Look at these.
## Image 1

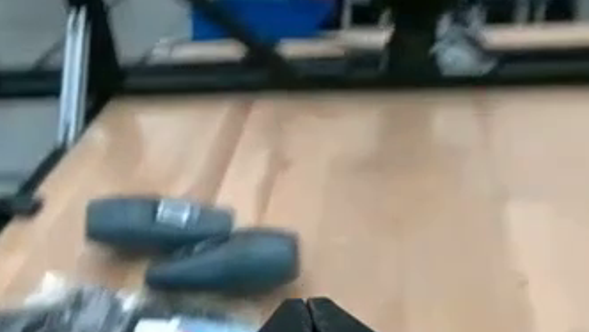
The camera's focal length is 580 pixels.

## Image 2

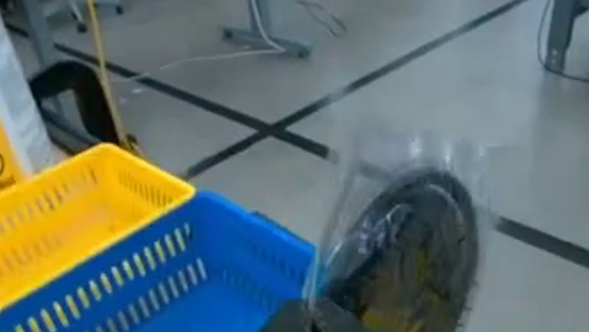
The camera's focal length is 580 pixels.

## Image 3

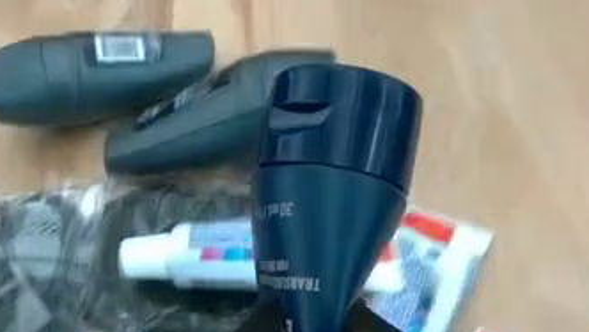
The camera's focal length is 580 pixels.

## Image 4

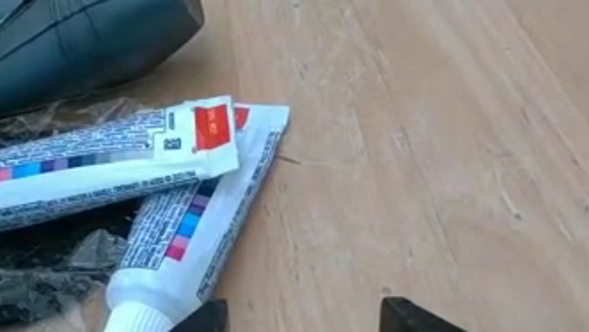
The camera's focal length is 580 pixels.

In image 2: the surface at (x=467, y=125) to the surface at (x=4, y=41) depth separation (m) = 1.740
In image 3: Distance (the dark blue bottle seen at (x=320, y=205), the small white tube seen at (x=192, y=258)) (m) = 0.120
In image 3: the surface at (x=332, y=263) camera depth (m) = 0.093
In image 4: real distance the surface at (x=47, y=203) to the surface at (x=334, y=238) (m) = 0.080
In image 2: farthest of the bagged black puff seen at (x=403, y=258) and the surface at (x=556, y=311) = surface at (x=556, y=311)
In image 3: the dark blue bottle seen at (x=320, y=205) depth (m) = 0.095
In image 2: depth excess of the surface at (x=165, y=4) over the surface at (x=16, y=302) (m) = 3.852
